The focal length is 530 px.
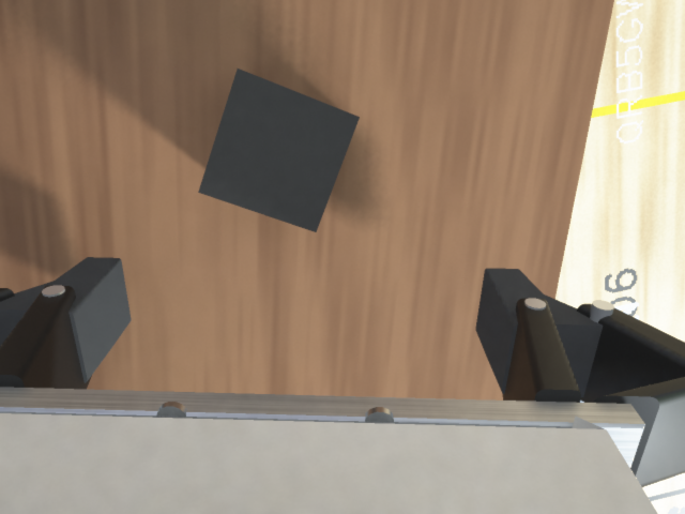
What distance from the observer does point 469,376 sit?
0.181 metres

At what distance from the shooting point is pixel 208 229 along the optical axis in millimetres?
155

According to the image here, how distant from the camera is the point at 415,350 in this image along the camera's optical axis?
0.176 metres

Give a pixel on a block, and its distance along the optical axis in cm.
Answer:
[277,151], 12.3 cm

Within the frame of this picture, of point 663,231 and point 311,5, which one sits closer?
point 311,5

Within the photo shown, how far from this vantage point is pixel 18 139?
142mm

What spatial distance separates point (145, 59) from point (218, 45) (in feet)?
0.064

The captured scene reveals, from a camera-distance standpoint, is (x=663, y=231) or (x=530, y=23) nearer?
(x=530, y=23)

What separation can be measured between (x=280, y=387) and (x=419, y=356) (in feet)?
0.152

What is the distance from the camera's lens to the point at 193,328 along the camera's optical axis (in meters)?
0.163

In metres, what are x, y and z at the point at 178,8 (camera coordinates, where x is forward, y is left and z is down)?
(0.137, 0.042, -0.064)

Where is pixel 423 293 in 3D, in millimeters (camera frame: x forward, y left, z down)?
(170, -26, 12)

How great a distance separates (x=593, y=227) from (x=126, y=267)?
0.145m

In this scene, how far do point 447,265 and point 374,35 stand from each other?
0.233ft

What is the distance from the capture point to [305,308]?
0.166m

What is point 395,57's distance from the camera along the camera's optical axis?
148 mm

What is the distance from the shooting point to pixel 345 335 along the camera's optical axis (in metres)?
0.171
